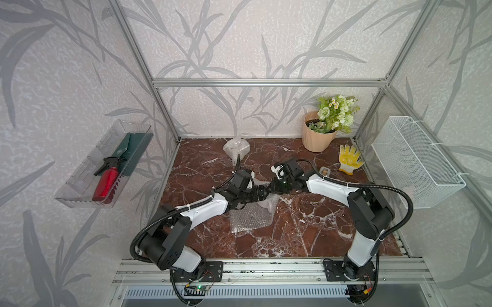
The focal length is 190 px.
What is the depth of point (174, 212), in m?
0.458
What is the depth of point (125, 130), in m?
0.796
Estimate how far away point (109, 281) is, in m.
0.722
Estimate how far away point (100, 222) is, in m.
0.681
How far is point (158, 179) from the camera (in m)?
1.062
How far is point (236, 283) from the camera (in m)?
0.732
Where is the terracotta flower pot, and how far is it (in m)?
(310, 137), 1.051 m
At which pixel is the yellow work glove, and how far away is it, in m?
(348, 159), 1.114 m
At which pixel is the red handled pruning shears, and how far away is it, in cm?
(108, 173), 62.1 cm
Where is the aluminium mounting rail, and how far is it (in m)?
(298, 272), 0.765 m
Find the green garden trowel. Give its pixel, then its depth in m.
(132, 147), 0.740 m
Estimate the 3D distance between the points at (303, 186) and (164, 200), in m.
0.701
